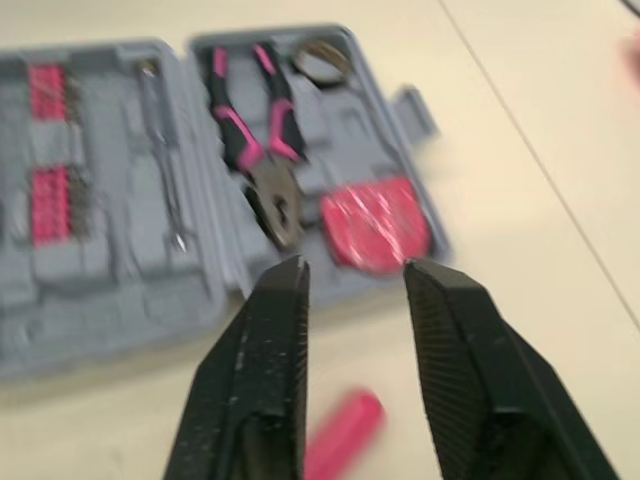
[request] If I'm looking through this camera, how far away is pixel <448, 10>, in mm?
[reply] 375
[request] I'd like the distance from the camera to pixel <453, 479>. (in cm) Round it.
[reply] 7
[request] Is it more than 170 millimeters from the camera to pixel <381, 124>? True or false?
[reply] true
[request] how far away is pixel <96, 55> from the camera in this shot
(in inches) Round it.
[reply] 11
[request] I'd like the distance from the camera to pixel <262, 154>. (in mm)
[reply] 262
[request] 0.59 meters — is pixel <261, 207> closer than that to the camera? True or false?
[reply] true
